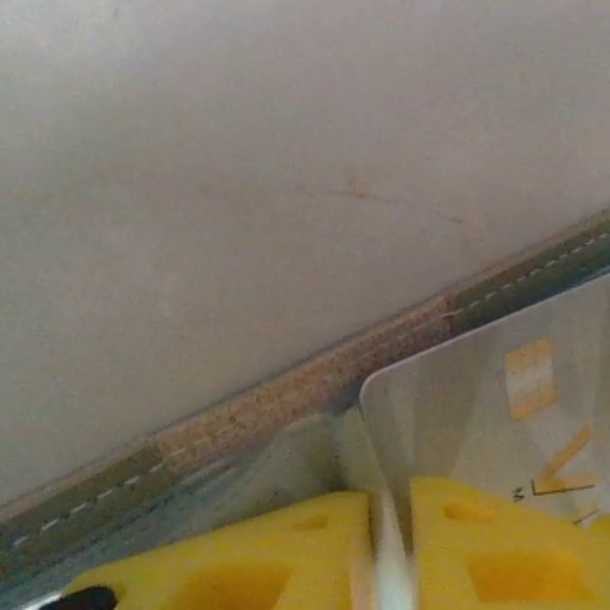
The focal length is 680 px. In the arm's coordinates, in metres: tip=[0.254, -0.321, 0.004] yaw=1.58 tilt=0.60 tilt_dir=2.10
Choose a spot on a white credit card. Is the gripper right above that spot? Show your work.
White credit card: at (543, 408)
Spot straight below the gripper: (379, 509)
Offset right in the picture ≈ 0.020 m
Offset up in the picture ≈ 0.014 m
Picture right, in the arm's axes = (cos(yaw), sin(yaw)) = (cos(1.58), sin(1.58)) = (-0.009, 1.000)
Picture up, in the arm's axes = (-sin(yaw), cos(yaw)) = (-1.000, -0.009)
Move = offset right × picture right + offset up × picture up = 0.020 × (-0.009, 1.000) + 0.014 × (-1.000, -0.009) = (-0.014, 0.020) m
Target = tip + move = (0.254, -0.321) + (-0.014, 0.020) = (0.240, -0.301) m
Length of the move = √((-0.014)² + 0.020²) = 0.024 m
Lined up (within 0.02 m)? 0.024 ≥ 0.02, so no
